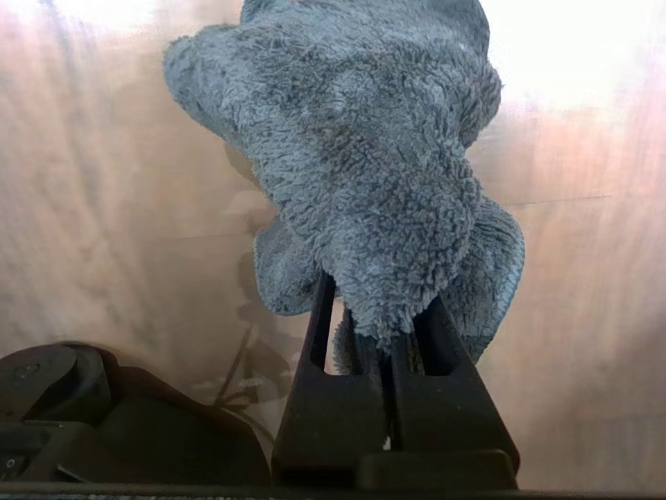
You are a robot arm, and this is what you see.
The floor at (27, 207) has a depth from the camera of 0.467m.
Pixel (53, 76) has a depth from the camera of 0.418m.
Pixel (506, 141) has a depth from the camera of 0.430m.
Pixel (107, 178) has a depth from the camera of 0.455m.
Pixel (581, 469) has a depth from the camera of 0.602m.
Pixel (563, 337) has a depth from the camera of 0.520m.
